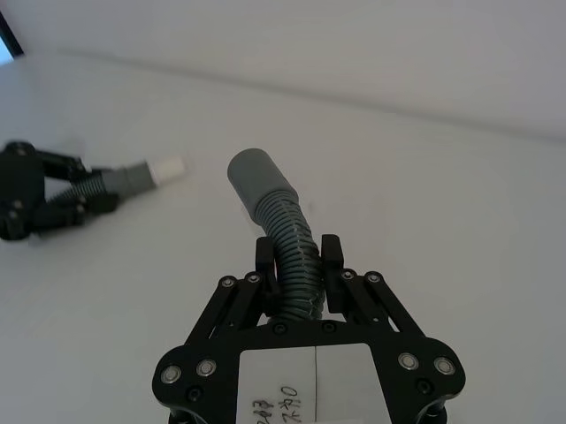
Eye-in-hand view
Looking through the camera, the surface at (470, 178) is about 327 millimetres away.
The estimated depth of the surface at (412, 349) from the camera is 111 millimetres.
From the viewpoint of this photo, the surface at (72, 235) is 289 millimetres away.
Measured in 3D, the distance from the surface at (331, 214) to the surface at (72, 235) is 220 millimetres.
In this image, the depth of the surface at (21, 109) is roughly 450 millimetres.
